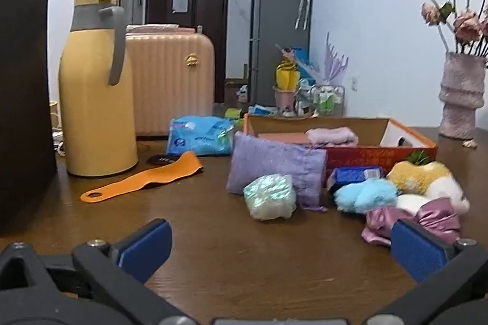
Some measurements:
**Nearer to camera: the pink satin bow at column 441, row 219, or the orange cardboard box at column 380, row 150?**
The pink satin bow

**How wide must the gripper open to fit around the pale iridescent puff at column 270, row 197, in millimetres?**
66 millimetres

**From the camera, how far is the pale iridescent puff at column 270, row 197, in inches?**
17.4 inches

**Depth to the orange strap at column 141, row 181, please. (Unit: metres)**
0.542 metres

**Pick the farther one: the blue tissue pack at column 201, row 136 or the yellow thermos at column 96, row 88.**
The blue tissue pack

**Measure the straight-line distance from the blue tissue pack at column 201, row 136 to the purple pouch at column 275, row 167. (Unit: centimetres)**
24.3 centimetres

